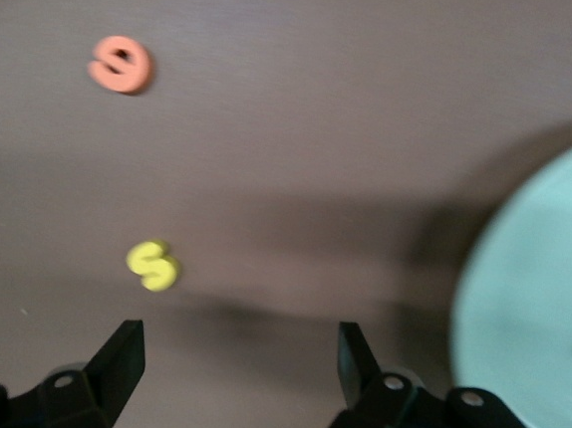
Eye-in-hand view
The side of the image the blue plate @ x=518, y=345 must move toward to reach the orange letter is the left.
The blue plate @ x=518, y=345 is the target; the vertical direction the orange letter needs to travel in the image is down.
